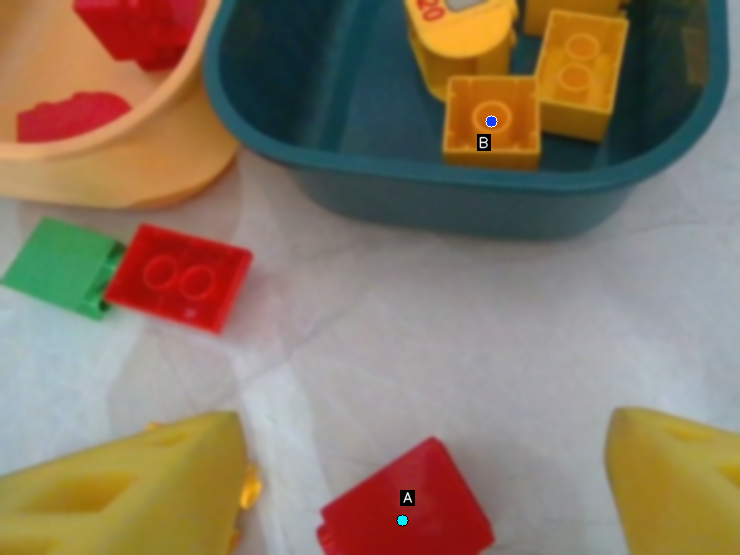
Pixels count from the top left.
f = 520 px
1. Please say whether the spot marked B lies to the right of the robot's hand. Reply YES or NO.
YES
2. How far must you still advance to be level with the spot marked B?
114 mm
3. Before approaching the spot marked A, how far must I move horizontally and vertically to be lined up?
left 5 mm and down 58 mm
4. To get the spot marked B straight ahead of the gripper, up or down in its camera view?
up
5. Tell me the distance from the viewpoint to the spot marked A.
141 mm
